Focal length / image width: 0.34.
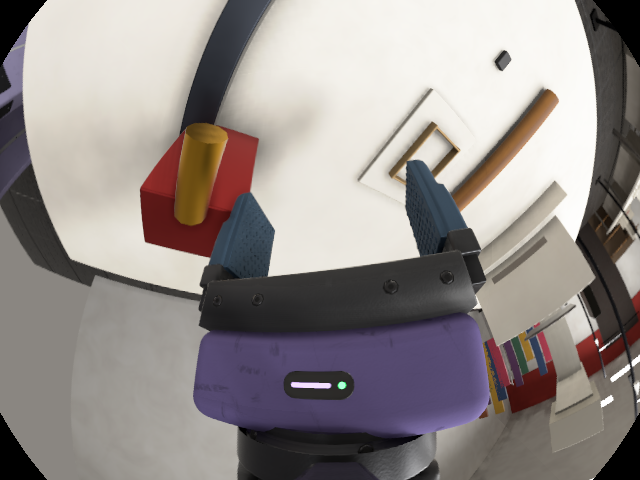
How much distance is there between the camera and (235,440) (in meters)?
1.384

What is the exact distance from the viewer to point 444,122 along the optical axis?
0.222 m

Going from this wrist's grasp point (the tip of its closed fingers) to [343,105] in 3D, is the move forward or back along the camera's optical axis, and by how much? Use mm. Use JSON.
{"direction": "forward", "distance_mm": 79}

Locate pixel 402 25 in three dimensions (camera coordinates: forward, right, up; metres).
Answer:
(0.135, 0.084, 0.219)

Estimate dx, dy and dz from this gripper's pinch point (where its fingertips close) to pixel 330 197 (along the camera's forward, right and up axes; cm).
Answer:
(18.2, 0.8, 3.6)

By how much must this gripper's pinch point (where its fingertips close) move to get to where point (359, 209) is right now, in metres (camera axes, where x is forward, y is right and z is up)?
(0.209, 0.055, 0.023)

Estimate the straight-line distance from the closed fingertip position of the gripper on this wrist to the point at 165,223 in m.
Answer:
0.121

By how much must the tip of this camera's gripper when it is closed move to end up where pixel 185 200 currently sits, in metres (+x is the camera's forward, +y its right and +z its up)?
(-0.020, -0.085, -0.002)

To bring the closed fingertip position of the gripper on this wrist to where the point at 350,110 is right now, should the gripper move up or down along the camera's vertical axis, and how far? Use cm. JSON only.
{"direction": "up", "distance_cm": 12.0}

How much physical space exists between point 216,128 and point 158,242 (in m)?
0.108

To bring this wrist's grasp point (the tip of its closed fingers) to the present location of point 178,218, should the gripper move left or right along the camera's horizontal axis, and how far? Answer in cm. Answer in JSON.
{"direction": "left", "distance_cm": 9.8}

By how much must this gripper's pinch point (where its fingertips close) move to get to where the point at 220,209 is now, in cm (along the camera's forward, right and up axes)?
(0.5, -7.3, -0.4)

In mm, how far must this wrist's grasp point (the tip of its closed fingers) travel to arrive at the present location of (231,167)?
96

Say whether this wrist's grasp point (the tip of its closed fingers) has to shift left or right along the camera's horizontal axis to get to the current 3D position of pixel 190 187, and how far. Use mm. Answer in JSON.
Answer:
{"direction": "left", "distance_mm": 78}

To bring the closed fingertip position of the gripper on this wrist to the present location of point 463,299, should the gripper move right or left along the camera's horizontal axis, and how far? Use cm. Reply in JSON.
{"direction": "right", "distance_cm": 3.4}

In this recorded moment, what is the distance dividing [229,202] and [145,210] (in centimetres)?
6.4

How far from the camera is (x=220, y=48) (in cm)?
12.2

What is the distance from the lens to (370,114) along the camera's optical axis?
8.62 inches

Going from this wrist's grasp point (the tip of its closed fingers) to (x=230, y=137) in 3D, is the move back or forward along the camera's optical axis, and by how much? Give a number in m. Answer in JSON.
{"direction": "forward", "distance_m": 0.066}

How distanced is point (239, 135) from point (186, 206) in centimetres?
13.2
